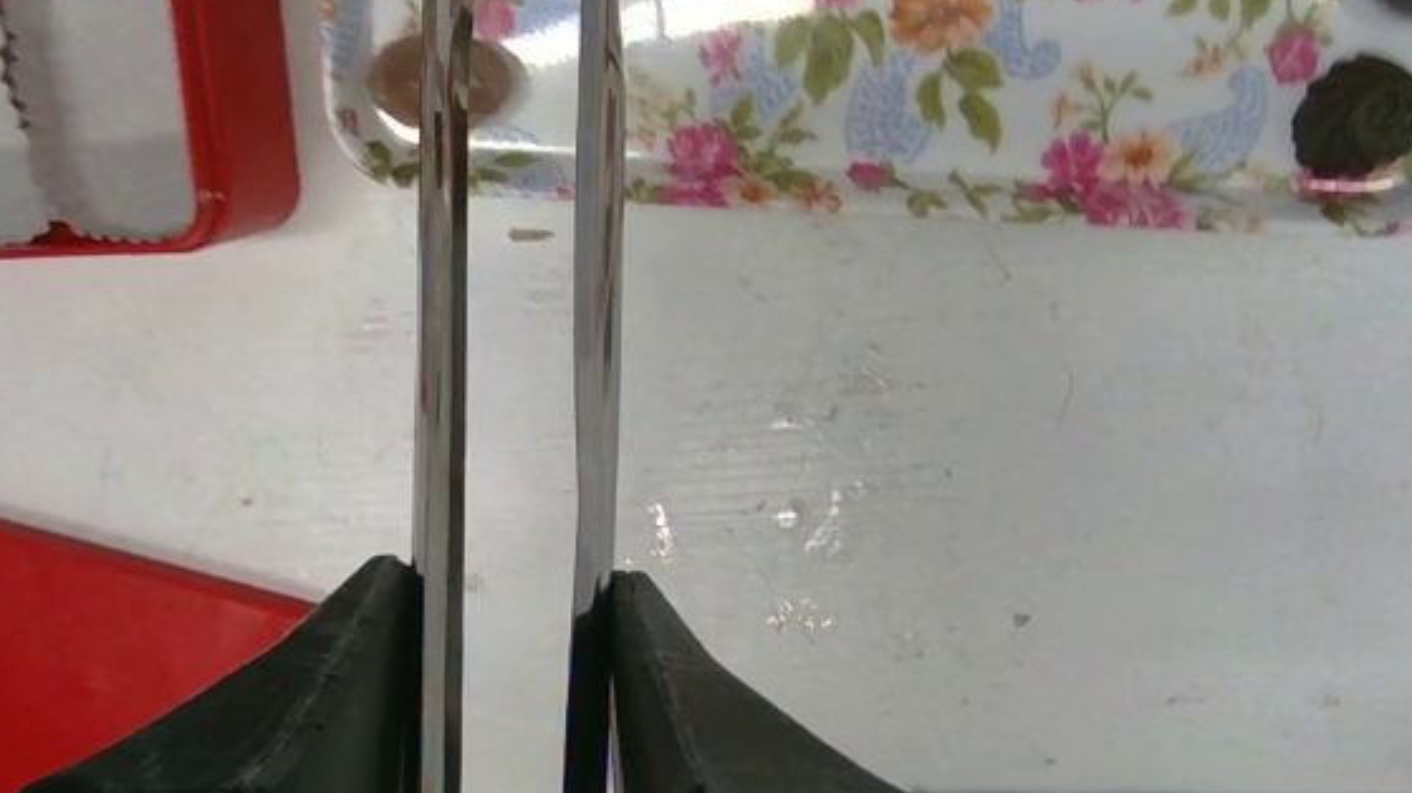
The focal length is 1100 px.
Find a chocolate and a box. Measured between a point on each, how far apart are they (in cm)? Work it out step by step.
Chocolate: at (1360, 107), depth ≈ 26.1 cm
Box: at (251, 74), depth ≈ 28.1 cm
Difference in the image plane ≈ 27.3 cm
Depth difference = 28.1 − 26.1 = 2.0 cm
Distance = √(difference in the image plane² + depth difference²) = √(27.3² + 2.0²) = 27.4 cm
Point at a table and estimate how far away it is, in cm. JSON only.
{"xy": [1001, 478], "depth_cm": 31.6}
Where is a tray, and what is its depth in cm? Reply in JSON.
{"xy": [900, 125], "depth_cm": 28.8}
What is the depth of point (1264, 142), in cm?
27.9
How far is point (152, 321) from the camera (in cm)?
33.5
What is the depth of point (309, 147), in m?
0.313
